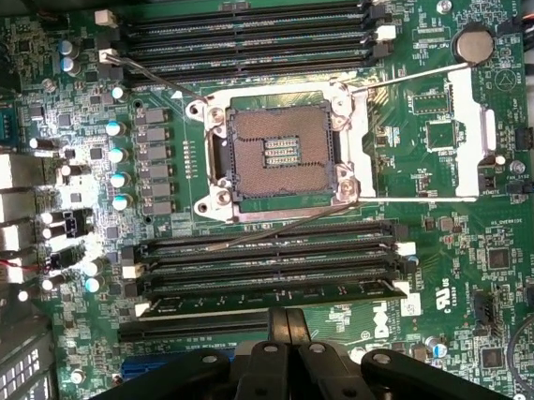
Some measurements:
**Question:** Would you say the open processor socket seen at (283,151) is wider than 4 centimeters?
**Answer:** Yes

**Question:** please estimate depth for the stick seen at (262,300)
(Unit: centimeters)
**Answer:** 19.9 centimeters

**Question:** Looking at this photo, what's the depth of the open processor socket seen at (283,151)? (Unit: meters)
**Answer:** 0.212 meters

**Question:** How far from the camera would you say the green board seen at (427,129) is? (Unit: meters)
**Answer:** 0.212 meters

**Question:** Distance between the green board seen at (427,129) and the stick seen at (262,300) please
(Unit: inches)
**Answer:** 5.3 inches

